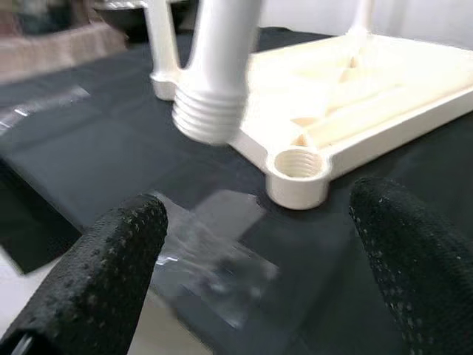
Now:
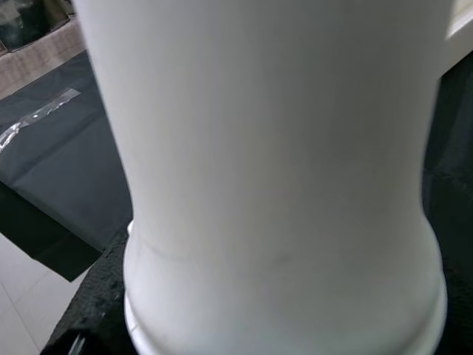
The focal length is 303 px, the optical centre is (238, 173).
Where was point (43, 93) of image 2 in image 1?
[54, 86]
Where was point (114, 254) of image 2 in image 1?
on the gripper
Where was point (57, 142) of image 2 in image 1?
[59, 131]
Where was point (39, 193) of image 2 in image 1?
[35, 170]
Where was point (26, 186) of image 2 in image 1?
[24, 162]
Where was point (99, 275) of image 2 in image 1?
on the gripper
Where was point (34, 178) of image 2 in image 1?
[32, 157]
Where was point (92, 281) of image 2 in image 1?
on the gripper
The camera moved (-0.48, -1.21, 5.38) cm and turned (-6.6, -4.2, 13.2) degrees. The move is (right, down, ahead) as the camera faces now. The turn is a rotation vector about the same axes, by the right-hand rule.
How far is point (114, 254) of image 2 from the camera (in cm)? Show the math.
Match in image 1: it moves with the camera, so can't triangulate
Estimated depth ≈ 6.9 cm
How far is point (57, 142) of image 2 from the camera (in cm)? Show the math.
Match in image 1: (59, 131)
Lens distortion: small
Without the rotation = (59, 131) rotated by (6.6, 4.2, -13.2) degrees = (77, 136)
Parallax in x = 77 - 57 = 20 px
Pixels from centre = 77 - 238 = -161 px
Depth = (focal length · move right - pixels from centre · move ahead) / parallax = (303 · (-0.48) - (-161) · 5.38) / 20 = (-145.44 - (-866.18)) / 20 = 720.74 / 20 = 36.0 cm
